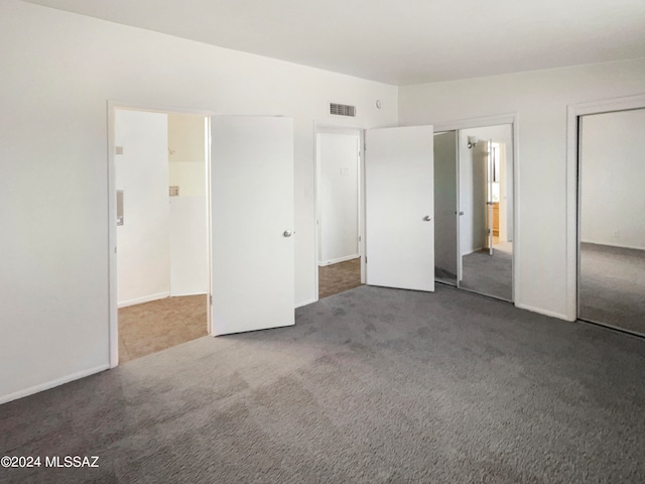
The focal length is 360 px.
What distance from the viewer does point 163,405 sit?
7.25 feet

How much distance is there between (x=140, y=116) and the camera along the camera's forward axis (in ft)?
13.6

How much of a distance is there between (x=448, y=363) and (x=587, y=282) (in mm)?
2020

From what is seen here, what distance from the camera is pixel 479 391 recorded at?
230 cm

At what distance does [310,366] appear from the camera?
2.67 meters

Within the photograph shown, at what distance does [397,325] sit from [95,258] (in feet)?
8.59

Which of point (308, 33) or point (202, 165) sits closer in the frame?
point (308, 33)

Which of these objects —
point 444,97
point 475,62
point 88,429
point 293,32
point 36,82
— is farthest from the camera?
point 444,97

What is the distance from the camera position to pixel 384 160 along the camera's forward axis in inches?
180

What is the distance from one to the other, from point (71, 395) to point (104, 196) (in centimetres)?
138

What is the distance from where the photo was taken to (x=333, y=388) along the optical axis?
2.36m

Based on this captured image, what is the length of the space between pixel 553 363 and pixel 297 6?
124 inches

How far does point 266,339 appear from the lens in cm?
320

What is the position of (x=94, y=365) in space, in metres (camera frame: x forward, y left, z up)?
(2.66, 1.69, -0.91)

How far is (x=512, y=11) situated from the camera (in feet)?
8.23

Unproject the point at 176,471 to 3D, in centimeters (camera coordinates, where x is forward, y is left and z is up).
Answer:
(168, 68, -107)

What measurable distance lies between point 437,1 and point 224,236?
2404 millimetres

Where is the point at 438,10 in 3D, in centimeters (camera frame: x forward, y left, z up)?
(252, -82, 162)

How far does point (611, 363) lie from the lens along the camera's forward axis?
8.77 ft

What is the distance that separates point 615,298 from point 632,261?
42 centimetres

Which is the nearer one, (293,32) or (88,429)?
(88,429)

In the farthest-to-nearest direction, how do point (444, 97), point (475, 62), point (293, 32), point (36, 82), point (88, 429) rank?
point (444, 97)
point (475, 62)
point (293, 32)
point (36, 82)
point (88, 429)

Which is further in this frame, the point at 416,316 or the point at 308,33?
the point at 416,316
